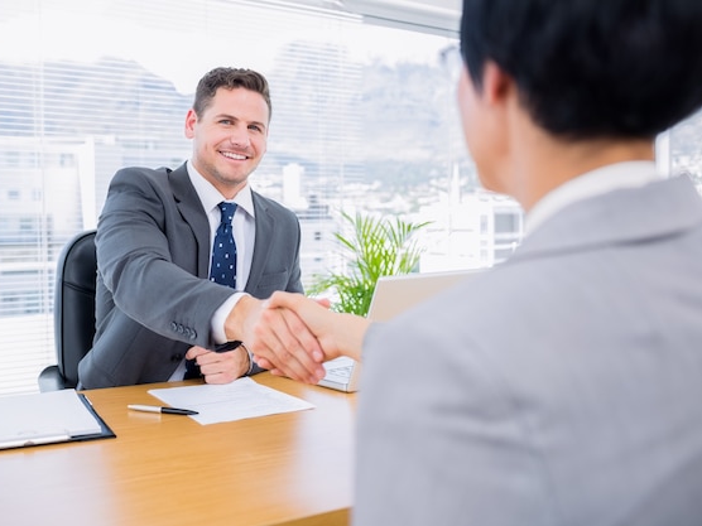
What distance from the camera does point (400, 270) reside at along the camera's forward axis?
4.34m

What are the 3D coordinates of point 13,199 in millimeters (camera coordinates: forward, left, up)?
(3621, 1641, 307)

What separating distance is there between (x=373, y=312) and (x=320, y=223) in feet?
9.41

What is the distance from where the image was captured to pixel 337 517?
3.78 ft

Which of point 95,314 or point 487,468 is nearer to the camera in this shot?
point 487,468

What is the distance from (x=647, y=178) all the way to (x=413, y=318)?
248mm

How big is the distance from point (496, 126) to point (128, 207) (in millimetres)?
1795

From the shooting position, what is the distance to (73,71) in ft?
12.1

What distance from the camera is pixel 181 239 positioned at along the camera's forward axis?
2.33 meters

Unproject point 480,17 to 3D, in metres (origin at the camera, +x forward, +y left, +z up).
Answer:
(0.62, -0.11, 0.20)

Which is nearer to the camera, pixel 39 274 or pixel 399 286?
pixel 399 286

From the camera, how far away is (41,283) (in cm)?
373

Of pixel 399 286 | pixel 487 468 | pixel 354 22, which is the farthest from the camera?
pixel 354 22

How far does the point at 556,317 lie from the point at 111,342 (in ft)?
6.35

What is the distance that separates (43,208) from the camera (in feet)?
12.2

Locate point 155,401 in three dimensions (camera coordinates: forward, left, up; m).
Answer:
(1.80, 0.47, -0.34)

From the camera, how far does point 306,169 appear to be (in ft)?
14.7

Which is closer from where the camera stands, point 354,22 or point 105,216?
point 105,216

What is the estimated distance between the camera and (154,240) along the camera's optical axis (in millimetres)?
2153

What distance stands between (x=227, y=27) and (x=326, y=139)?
0.87 meters

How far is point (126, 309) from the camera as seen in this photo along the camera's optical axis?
1.88 meters

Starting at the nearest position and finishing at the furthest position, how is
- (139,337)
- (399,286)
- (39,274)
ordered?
(399,286) → (139,337) → (39,274)

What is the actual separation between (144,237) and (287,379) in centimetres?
57
